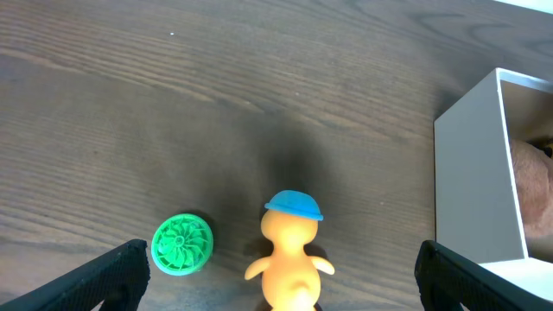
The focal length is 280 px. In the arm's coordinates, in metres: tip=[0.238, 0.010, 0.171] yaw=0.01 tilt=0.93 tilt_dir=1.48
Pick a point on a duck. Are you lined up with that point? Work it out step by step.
Duck: at (290, 280)
Where the gripper would land if lowered vertically: (251, 280)
Offset right in the picture ≈ 0.029 m
Offset up in the picture ≈ 0.000 m
Picture right, in the arm's axes = (cos(yaw), sin(yaw)) = (cos(0.01), sin(0.01)) = (1.000, 0.010)
Picture up, in the arm's axes = (-sin(yaw), cos(yaw)) = (-0.010, 1.000)
Move = offset right × picture right + offset up × picture up = 0.029 × (1.000, 0.010) + 0.000 × (-0.010, 1.000) = (0.029, 0.000) m
New position = tip + move = (0.238, 0.010) + (0.029, 0.000) = (0.267, 0.010) m
Length of the move = √(0.029² + 0.000²) = 0.029 m
Lined up (within 0.02 m)? 0.029 ≥ 0.02, so no
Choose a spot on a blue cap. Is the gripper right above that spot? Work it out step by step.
Blue cap: at (292, 202)
Where the gripper would land if lowered vertically: (251, 280)
Offset right in the picture ≈ 0.032 m
Offset up in the picture ≈ 0.063 m
Picture right, in the arm's axes = (cos(yaw), sin(yaw)) = (cos(0.01), sin(0.01)) = (1.000, 0.010)
Picture up, in the arm's axes = (-sin(yaw), cos(yaw)) = (-0.010, 1.000)
Move = offset right × picture right + offset up × picture up = 0.032 × (1.000, 0.010) + 0.063 × (-0.010, 1.000) = (0.031, 0.063) m
New position = tip + move = (0.238, 0.010) + (0.031, 0.063) = (0.269, 0.073) m
Length of the move = √(0.031² + 0.063²) = 0.070 m
Lined up (within 0.02 m)? 0.070 ≥ 0.02, so no
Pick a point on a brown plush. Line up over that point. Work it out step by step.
Brown plush: at (532, 163)
Where the gripper would land if lowered vertically: (251, 280)
Offset right in the picture ≈ 0.242 m
Offset up in the picture ≈ 0.095 m
Picture right, in the arm's axes = (cos(yaw), sin(yaw)) = (cos(0.01), sin(0.01)) = (1.000, 0.010)
Picture up, in the arm's axes = (-sin(yaw), cos(yaw)) = (-0.010, 1.000)
Move = offset right × picture right + offset up × picture up = 0.242 × (1.000, 0.010) + 0.095 × (-0.010, 1.000) = (0.241, 0.097) m
New position = tip + move = (0.238, 0.010) + (0.241, 0.097) = (0.479, 0.107) m
Length of the move = √(0.241² + 0.097²) = 0.260 m
Already lined up (within 0.02 m)? 0.260 ≥ 0.02, so no
